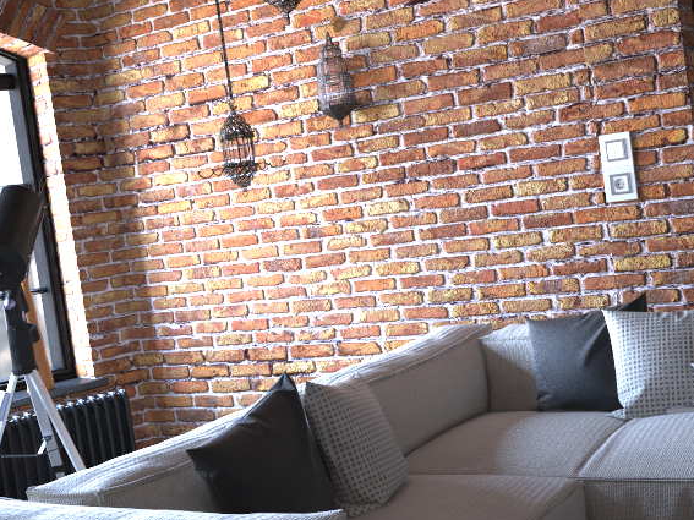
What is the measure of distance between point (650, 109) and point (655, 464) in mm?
1493

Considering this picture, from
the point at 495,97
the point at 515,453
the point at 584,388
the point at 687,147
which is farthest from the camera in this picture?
the point at 495,97

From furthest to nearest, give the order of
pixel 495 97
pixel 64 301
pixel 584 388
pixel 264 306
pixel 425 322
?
pixel 64 301 → pixel 264 306 → pixel 425 322 → pixel 495 97 → pixel 584 388

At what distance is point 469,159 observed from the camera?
438 centimetres

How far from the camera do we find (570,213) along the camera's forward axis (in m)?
4.16

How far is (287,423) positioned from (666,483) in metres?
1.04

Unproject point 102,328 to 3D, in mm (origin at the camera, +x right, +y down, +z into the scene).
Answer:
(-1193, 334, 5471)

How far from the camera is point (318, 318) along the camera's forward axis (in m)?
4.92

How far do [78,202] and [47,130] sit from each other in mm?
392

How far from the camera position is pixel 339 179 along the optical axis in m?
4.75

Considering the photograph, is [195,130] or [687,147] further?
[195,130]

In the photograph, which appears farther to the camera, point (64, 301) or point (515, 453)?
point (64, 301)

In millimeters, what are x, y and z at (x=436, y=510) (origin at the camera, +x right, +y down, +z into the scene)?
(234, 653, 2836)

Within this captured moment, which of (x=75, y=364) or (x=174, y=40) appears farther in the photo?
(x=75, y=364)

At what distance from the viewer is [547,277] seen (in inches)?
168

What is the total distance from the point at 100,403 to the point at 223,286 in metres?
0.78

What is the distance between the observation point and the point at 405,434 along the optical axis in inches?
140

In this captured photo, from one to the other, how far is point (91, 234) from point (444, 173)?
1.94 meters

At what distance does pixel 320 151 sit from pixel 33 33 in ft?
5.12

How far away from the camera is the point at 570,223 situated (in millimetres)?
4169

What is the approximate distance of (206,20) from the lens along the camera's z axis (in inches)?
199

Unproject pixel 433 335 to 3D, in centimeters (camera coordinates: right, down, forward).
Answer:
(33, 29, 412)

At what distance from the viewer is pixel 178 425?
5.49 m
